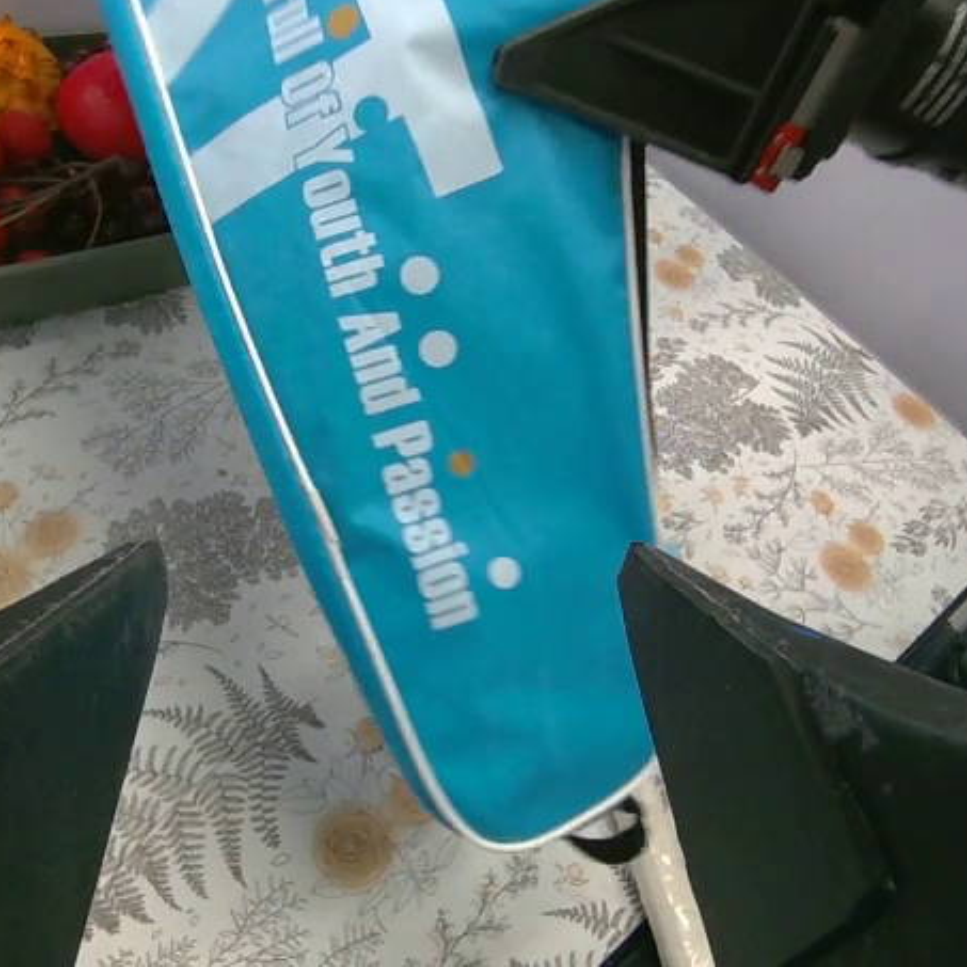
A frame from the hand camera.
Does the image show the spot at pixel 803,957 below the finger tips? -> Yes
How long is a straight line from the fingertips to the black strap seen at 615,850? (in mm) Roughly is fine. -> Around 356 millimeters
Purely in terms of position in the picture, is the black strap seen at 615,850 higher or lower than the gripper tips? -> Lower
